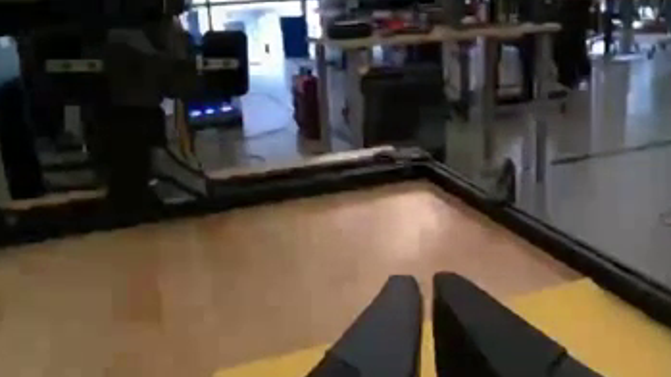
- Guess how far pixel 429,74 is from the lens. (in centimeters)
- About 396.3 centimeters from the camera.
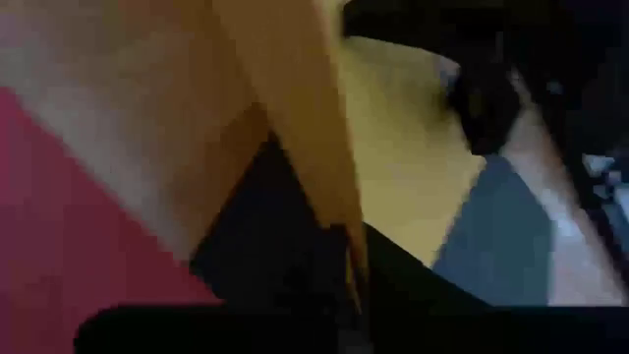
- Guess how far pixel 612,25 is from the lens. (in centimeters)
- About 12.9 centimeters from the camera.
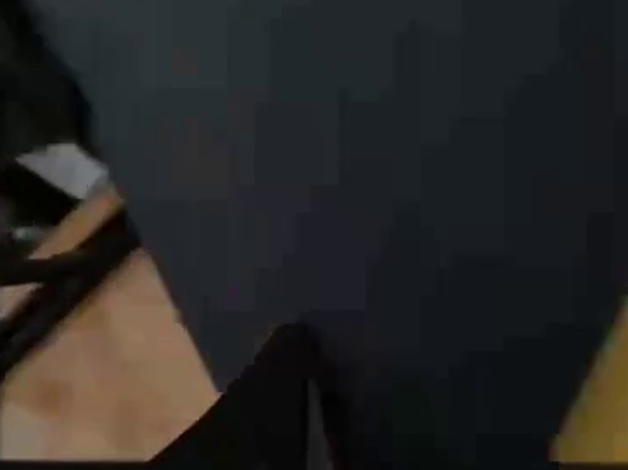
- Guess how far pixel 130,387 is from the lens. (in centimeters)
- About 55.4 centimeters from the camera.
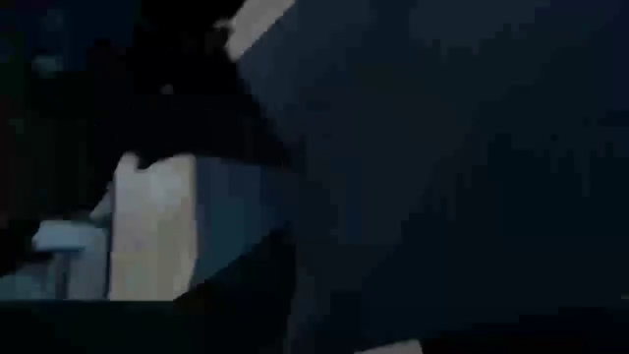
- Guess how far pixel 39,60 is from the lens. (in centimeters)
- About 9.9 centimeters from the camera.
